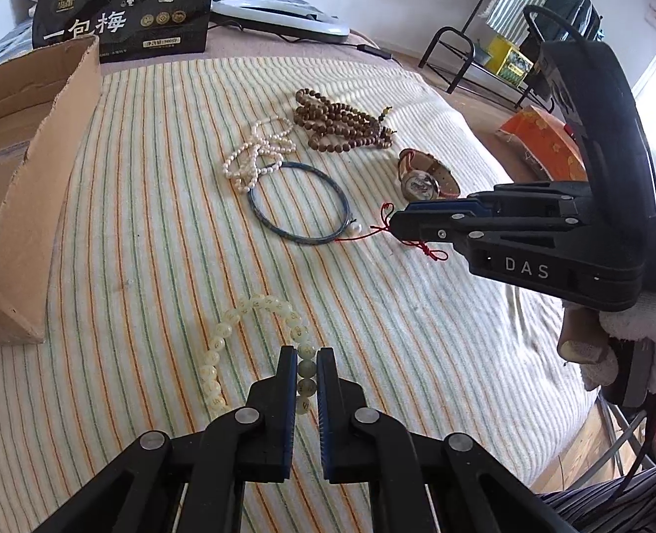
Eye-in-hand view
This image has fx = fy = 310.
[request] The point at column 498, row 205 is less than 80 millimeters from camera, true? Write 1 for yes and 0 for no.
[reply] 0
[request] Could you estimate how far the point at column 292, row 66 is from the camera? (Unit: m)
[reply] That's 0.317 meters.
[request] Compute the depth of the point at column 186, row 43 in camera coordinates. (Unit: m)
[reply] The point at column 186, row 43 sits about 0.271 meters away.
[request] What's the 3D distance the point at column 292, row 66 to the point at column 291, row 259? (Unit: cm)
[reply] Just about 28.4 centimeters.
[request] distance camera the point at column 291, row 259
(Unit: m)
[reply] Estimated at 0.175 meters.
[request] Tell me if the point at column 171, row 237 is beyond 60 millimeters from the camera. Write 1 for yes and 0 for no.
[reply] 1
